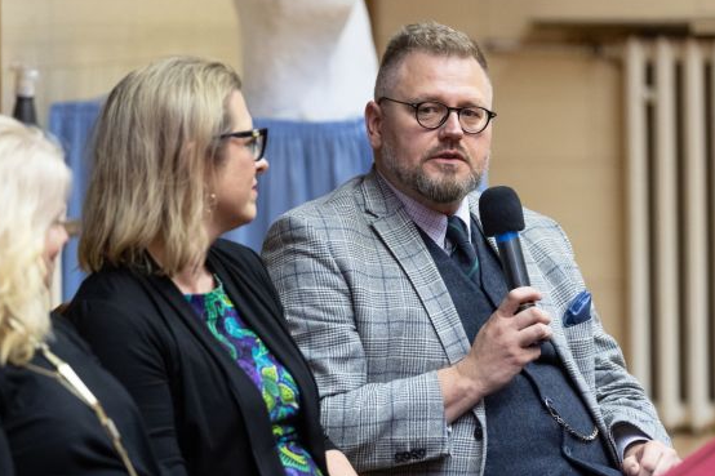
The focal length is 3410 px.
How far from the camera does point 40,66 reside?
8.70 metres

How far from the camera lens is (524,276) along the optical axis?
17.3ft

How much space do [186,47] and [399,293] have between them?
5.57 metres

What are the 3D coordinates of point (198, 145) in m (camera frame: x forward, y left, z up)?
(4.51, 0.21, 0.12)

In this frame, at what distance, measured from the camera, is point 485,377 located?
512 centimetres

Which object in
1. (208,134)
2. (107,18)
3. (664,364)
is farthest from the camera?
(664,364)

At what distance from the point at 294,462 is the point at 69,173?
895mm

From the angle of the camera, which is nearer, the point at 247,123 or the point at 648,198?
the point at 247,123

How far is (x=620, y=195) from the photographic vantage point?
11.7m

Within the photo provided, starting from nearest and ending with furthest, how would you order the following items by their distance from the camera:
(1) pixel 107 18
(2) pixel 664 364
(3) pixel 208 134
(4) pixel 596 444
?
(3) pixel 208 134 → (4) pixel 596 444 → (1) pixel 107 18 → (2) pixel 664 364

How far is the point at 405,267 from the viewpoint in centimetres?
539

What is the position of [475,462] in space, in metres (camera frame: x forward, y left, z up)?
(5.16, -0.18, -0.34)

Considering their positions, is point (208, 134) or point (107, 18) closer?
point (208, 134)

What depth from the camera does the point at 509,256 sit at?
531cm

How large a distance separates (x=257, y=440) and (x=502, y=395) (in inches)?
38.0

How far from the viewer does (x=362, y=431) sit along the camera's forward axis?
5.04 meters

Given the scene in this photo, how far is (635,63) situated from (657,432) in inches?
233

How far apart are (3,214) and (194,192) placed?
0.86 m

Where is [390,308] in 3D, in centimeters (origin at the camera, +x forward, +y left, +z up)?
(528, -5, -11)

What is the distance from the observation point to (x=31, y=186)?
3.72 meters

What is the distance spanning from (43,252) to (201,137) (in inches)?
30.6

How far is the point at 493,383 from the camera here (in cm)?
513

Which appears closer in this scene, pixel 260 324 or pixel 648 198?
pixel 260 324
